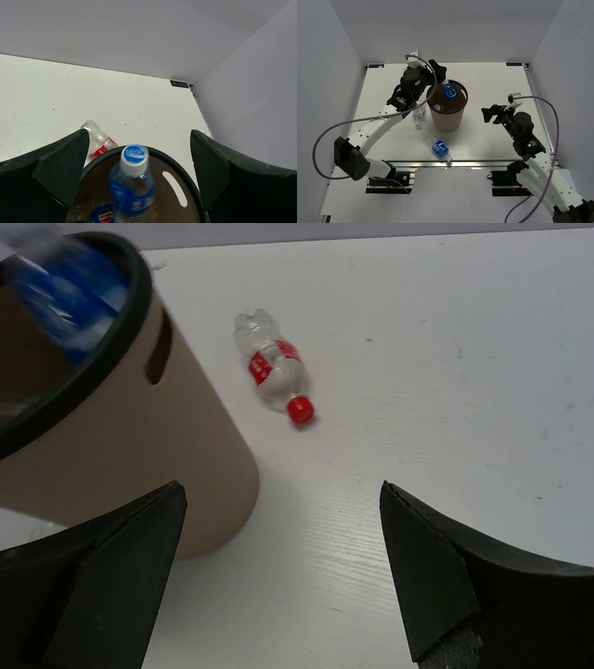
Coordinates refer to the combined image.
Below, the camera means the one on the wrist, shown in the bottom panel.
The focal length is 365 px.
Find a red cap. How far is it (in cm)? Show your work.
Position in the image: (300, 410)
Edge pixels: (294, 398), (307, 422)
Apparent size = sqrt((307 - 294)^2 + (422 - 398)^2) = 27 px
Actual size ≈ 3.1 cm
Depth = focal length * actual size / apparent size = 365 * 3.1 / 27 = 41.9 cm
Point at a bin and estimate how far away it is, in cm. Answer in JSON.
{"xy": [158, 446], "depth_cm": 24.9}
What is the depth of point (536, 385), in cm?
38.4
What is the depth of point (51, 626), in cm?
6.9
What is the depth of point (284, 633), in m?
0.327
